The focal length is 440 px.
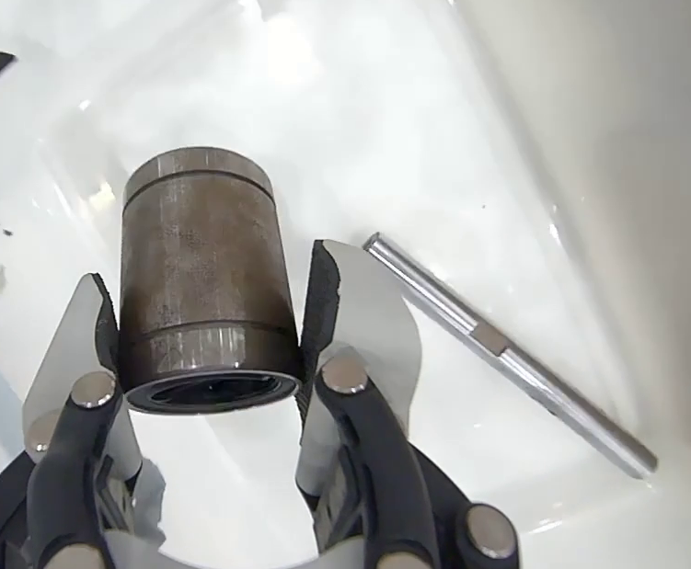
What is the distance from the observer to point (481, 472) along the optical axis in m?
0.22

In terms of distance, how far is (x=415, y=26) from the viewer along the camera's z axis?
16.5cm

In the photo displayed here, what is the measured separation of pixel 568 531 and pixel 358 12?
9.69 inches

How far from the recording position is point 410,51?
167mm

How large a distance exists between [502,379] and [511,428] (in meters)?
0.03

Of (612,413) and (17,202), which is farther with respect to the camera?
(612,413)

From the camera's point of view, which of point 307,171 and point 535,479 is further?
point 535,479

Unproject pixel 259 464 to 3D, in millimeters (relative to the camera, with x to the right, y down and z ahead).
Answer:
(-46, 95, 225)

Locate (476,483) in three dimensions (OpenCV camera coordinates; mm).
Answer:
(61, 96, 222)

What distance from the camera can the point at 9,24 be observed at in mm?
154

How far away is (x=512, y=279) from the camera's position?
194mm

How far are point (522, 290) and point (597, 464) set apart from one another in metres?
0.09

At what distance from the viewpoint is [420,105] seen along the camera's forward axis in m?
0.17

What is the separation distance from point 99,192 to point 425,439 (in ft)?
0.62

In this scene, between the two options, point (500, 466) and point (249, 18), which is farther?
point (500, 466)

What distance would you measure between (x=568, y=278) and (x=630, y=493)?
111mm

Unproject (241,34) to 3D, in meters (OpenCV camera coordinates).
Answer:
(-0.040, -0.096, 0.163)

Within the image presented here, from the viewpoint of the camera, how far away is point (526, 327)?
20.0cm

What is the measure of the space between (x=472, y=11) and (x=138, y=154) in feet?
0.46

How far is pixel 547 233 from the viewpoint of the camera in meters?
0.19

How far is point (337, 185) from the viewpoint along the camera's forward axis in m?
0.18
